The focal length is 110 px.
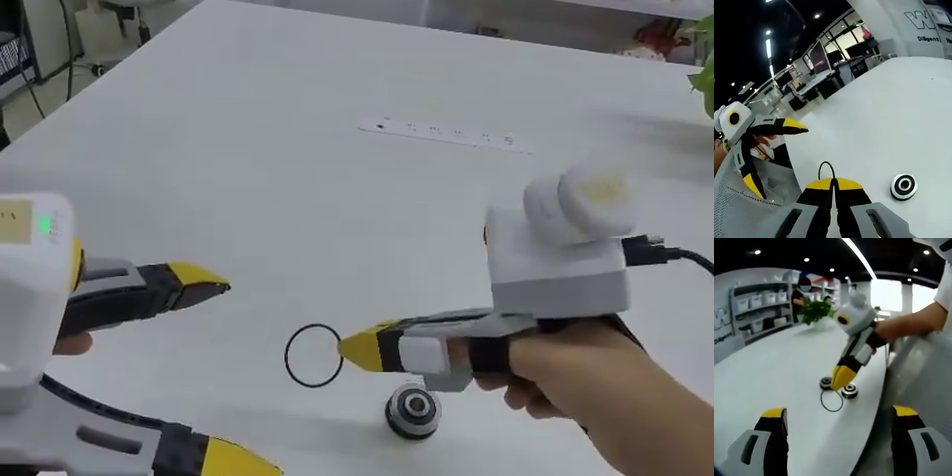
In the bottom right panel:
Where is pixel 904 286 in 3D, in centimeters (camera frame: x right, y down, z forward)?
(323.2, -331.5, 321.5)

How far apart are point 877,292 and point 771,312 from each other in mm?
4506

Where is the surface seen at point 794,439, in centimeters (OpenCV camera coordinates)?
(-7.8, 16.1, 15.2)

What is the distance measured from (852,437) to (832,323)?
1.278 meters

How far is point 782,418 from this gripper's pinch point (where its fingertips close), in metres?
0.066

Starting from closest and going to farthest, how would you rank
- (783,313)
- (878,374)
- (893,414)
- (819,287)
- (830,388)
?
(893,414), (830,388), (878,374), (783,313), (819,287)

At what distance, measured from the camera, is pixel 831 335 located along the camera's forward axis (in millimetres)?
765

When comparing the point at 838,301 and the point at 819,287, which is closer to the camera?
the point at 819,287

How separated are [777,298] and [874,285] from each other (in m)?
4.369

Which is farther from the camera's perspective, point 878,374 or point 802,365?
point 802,365

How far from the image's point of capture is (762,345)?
748mm

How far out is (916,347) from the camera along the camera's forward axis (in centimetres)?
23.5

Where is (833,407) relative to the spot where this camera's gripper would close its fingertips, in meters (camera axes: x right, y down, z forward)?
(-0.007, 0.056, 0.111)

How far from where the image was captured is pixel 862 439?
147mm

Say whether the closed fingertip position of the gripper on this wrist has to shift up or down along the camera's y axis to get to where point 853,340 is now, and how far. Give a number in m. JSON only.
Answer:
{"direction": "up", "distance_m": 0.097}

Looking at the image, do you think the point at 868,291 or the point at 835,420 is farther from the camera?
the point at 868,291

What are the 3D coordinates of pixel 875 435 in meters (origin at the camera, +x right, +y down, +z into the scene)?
(0.085, 0.157, 0.155)

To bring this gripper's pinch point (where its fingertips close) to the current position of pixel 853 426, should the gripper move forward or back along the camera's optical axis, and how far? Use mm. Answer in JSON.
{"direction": "forward", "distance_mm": 63}

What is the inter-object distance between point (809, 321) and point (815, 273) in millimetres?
3699

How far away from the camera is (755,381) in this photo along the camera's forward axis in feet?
1.060

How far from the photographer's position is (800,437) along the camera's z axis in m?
0.156

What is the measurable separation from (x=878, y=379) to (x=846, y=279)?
553.7 centimetres

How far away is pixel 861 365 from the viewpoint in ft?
0.591

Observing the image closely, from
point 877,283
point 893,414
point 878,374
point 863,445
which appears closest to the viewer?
point 893,414

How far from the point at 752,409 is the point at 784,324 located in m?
2.498

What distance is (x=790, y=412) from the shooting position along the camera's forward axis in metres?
0.212

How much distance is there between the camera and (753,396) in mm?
251
